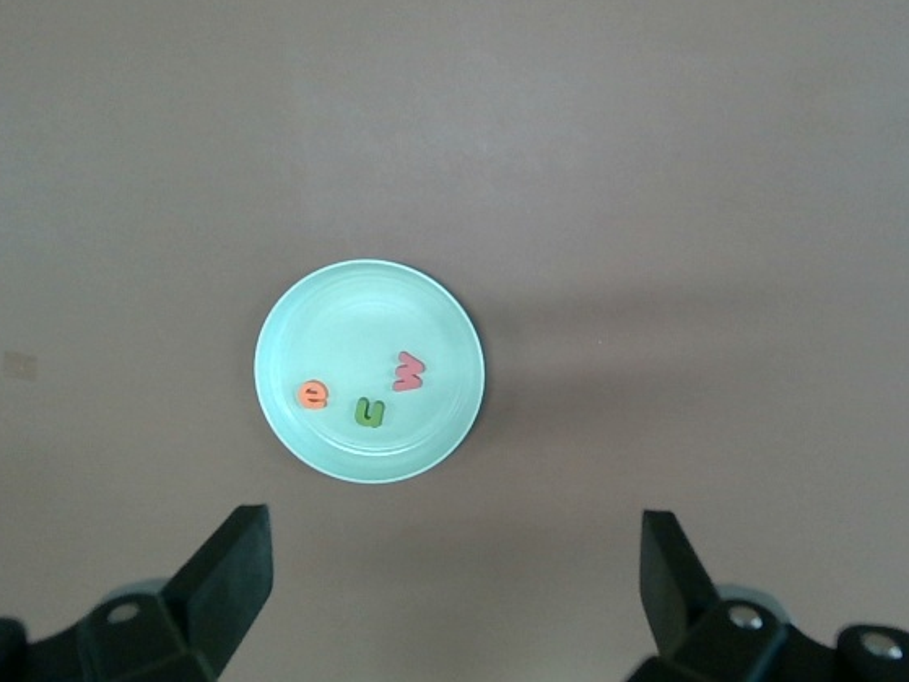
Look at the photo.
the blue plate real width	20 cm
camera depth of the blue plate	56 cm
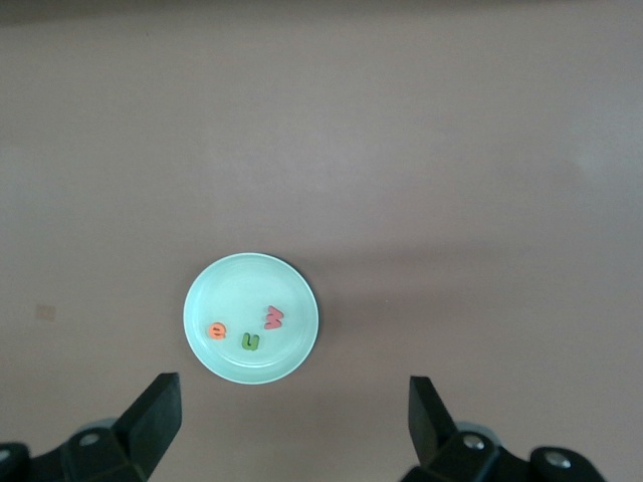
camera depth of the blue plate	59 cm
